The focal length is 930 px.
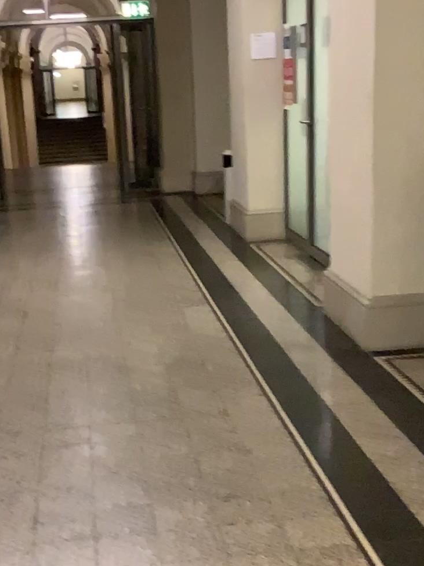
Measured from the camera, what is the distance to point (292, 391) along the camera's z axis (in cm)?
421

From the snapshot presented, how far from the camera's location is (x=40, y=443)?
373cm

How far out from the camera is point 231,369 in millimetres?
4555

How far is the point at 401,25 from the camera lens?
4.55 meters

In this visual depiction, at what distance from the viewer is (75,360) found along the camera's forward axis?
4.78 m

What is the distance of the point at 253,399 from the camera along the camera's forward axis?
4.14 metres

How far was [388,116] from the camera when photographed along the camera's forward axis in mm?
4651
